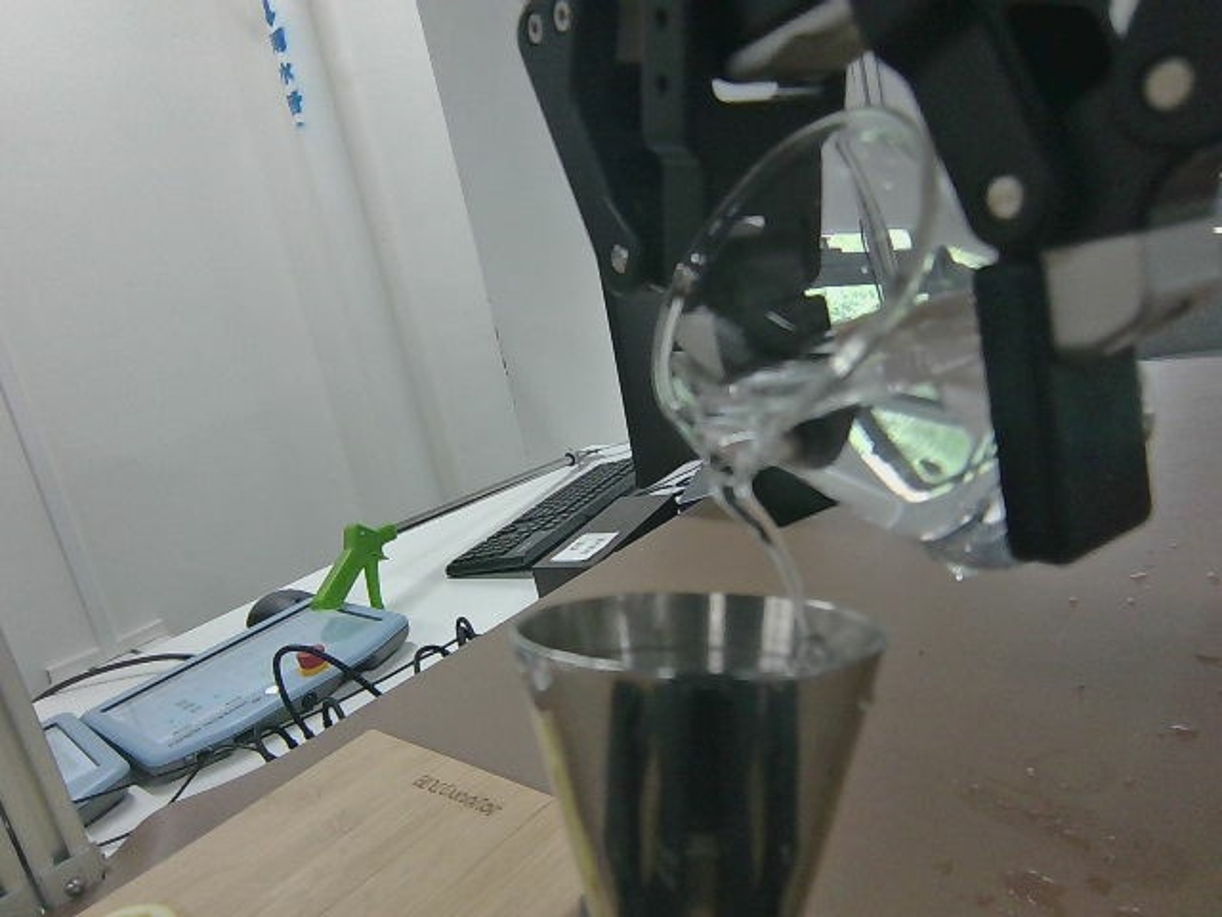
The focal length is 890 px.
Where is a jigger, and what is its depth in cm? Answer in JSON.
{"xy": [697, 717], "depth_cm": 13.7}
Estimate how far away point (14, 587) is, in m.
2.15
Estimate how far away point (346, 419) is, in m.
2.82
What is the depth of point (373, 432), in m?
2.75
